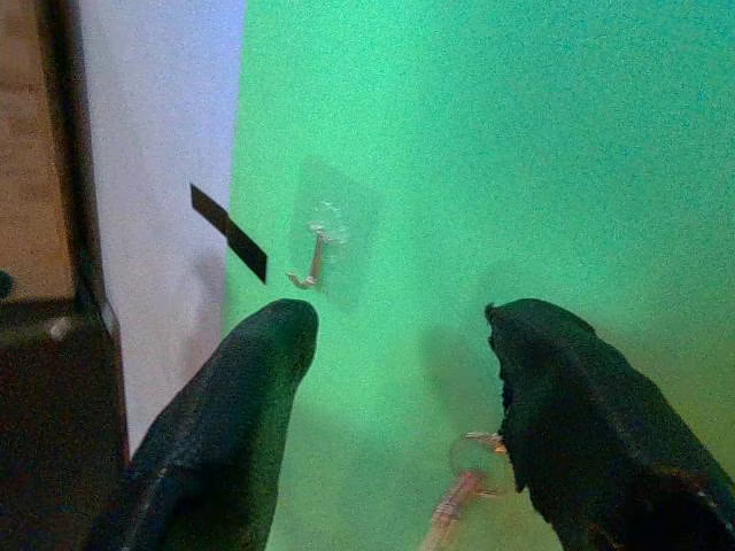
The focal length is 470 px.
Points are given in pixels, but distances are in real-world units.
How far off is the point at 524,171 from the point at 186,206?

Around 26.0 centimetres, point to point.

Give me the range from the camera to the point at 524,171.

11.4 centimetres or so.

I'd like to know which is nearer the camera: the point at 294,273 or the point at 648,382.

The point at 648,382 is the nearer one.

